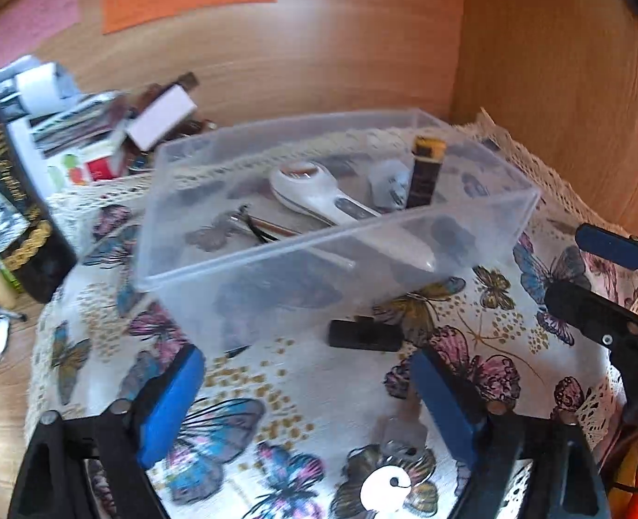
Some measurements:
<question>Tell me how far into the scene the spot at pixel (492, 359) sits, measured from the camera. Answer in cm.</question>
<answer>~14.9 cm</answer>
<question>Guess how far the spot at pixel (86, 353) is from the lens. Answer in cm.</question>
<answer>~13.8 cm</answer>
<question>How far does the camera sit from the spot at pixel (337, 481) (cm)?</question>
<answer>~10.5 cm</answer>
